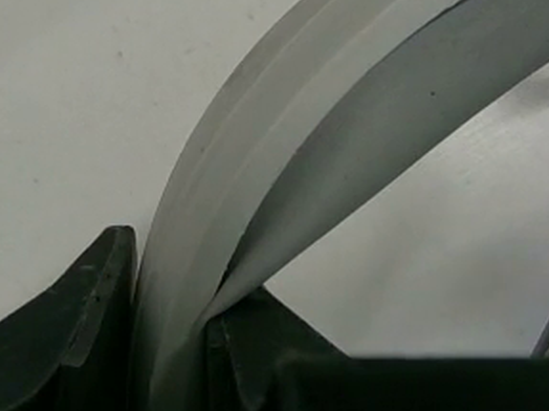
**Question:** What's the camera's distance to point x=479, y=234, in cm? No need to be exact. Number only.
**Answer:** 37

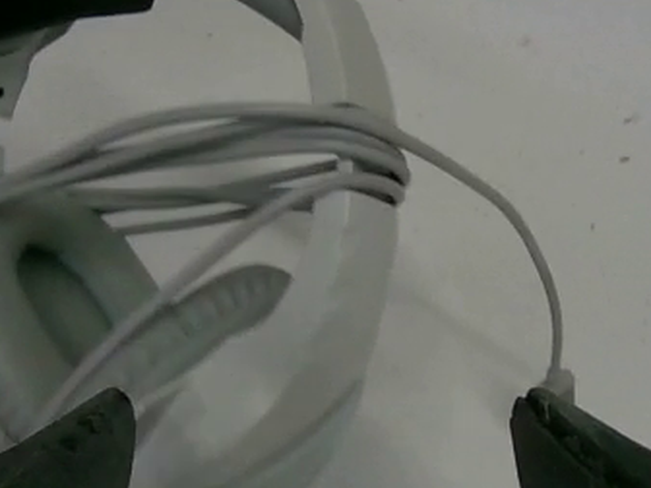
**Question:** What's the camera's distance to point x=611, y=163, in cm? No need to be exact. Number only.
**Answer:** 44

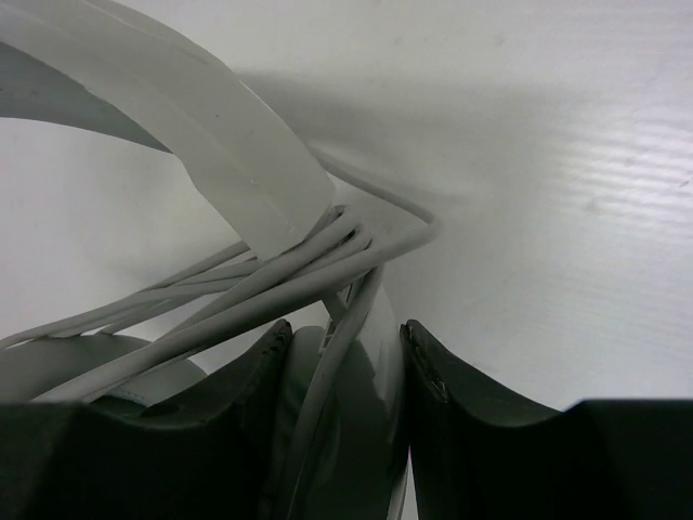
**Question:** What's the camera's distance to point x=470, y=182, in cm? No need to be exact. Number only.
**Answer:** 19

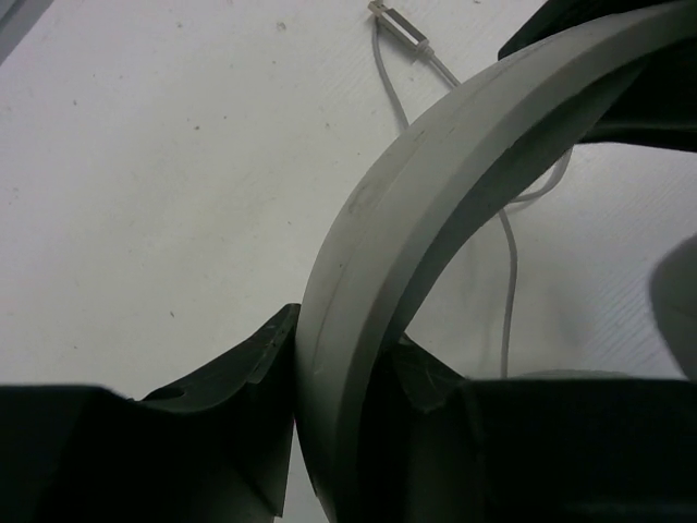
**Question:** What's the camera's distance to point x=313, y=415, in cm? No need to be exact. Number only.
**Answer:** 9

